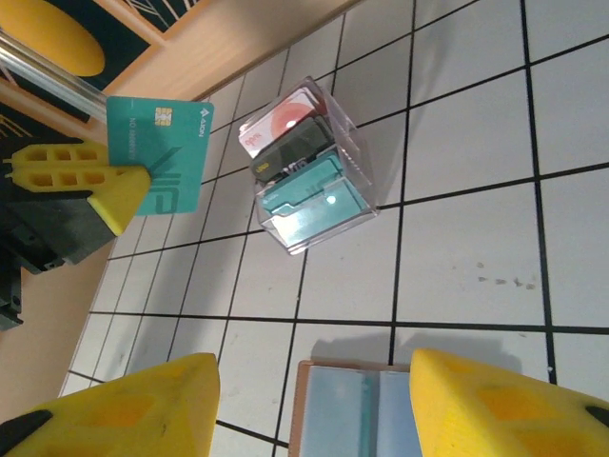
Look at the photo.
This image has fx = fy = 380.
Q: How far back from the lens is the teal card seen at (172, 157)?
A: about 21.9 cm
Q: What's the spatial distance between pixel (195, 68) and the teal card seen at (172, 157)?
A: about 53.7 cm
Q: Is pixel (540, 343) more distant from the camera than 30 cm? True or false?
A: false
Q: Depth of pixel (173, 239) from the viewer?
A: about 56.3 cm
